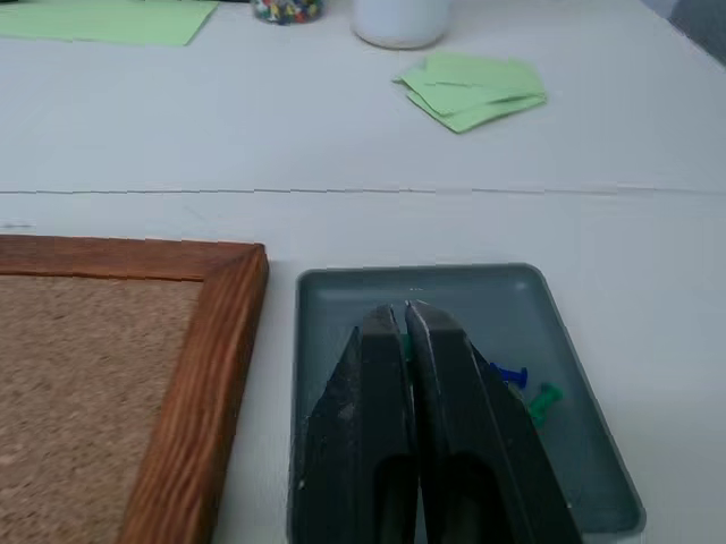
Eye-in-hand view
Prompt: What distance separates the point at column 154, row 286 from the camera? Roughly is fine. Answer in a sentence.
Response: The distance from the camera to the point at column 154, row 286 is 164 mm.

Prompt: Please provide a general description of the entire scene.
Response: A dark gripper reaches over a grey tray holding a few blue and green push pins on a white surface. A cork board with a brown wooden frame lies to the left of the tray. Green pieces of paper, a clear container of colourful small items and a white container are placed towards the back.

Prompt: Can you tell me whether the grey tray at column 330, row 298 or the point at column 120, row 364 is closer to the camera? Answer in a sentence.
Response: Looking at the grey tray at column 330, row 298 and the point at column 120, row 364, the camera sits closer to the point at column 120, row 364.

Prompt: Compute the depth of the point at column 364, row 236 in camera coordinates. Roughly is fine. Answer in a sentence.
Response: The camera is separated from the point at column 364, row 236 by 206 mm.

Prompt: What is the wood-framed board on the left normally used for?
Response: Displaying pinned notes and papers

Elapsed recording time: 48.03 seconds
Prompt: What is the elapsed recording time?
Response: The elapsed recording time is 48.03 seconds.

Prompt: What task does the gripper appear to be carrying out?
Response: Picking up a push pin

